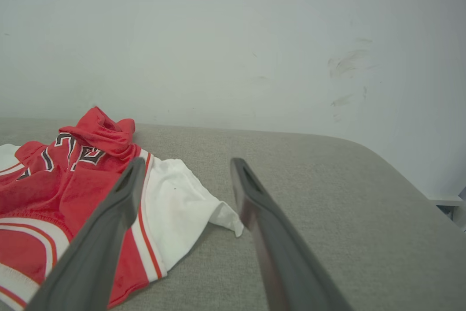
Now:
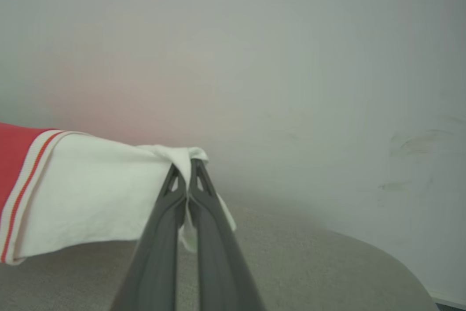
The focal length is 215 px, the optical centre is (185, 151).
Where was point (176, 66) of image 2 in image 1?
[178, 39]
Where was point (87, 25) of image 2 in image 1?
[108, 19]
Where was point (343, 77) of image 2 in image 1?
[300, 25]
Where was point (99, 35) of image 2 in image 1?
[117, 25]
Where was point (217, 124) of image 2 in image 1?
[215, 81]
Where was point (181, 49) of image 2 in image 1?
[181, 25]
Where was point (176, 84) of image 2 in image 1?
[180, 54]
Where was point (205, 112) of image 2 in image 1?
[205, 73]
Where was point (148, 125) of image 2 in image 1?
[161, 93]
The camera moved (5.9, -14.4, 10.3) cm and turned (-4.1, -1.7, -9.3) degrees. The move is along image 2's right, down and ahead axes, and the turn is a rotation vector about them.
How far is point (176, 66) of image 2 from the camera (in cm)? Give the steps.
In image 1: (178, 39)
Lens distortion: small
With the camera's turn undone = (178, 39) rotated by (4.1, 1.7, 9.3) degrees = (204, 20)
Disparity in y = 20 − 66 = -46 px
Pixels from centre = 20 − 151 = -131 px
Depth = (focal length × move down − pixels from centre × move ahead) ÷ disparity = (215 × (-14.4) − (-131) × 10.3) ÷ (-46) = (-3096 − (-1349.3)) ÷ (-46) = -1746.7 ÷ (-46) = 38.0 cm
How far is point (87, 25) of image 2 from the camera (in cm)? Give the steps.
In image 1: (108, 19)
Lens distortion: small
With the camera's turn undone = (108, 19) rotated by (4.1, 1.7, 9.3) degrees = (136, -13)
Disparity in x = 136 − 87 = 49 px
Pixels from centre = 136 − 185 = -49 px
Depth = (focal length × move right − pixels from centre × move ahead) ÷ disparity = (215 × 5.9 − (-49) × 10.3) ÷ 49 = (1268.5 − (-504.7)) ÷ 49 = 1773.2 ÷ 49 = 36.2 cm
